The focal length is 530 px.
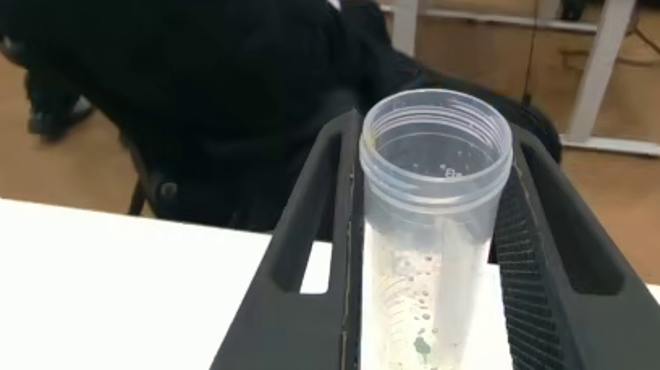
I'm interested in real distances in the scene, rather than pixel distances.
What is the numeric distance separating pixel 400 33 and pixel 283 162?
0.982 m

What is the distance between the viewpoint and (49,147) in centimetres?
176.2

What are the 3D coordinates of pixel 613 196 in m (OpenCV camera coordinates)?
(0.848, 0.035, 1.487)

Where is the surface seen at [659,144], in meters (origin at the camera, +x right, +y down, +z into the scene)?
(1.085, -0.131, 1.614)

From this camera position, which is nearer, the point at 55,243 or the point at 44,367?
the point at 44,367

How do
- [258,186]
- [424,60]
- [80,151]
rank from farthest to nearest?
[424,60] → [80,151] → [258,186]

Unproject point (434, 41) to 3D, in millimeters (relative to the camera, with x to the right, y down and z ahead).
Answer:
(464, -637, 2262)

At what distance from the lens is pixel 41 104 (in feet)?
5.743

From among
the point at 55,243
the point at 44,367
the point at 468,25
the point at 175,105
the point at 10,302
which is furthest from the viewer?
the point at 468,25

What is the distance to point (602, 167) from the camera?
158.3 centimetres

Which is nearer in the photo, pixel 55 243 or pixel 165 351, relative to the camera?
pixel 165 351

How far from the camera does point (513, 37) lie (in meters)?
2.271

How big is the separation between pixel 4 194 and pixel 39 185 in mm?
90

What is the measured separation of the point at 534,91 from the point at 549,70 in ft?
0.630

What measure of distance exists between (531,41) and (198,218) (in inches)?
77.77

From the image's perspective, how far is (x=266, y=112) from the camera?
2.072ft

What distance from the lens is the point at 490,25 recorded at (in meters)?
2.375

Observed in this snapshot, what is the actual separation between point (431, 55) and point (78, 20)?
1799 millimetres

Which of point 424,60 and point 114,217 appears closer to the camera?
point 114,217

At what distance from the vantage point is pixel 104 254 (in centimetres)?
45.1

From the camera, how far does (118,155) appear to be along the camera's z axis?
67.65 inches

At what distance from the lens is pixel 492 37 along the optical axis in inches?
89.59

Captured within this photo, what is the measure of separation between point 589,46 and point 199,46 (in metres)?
2.143
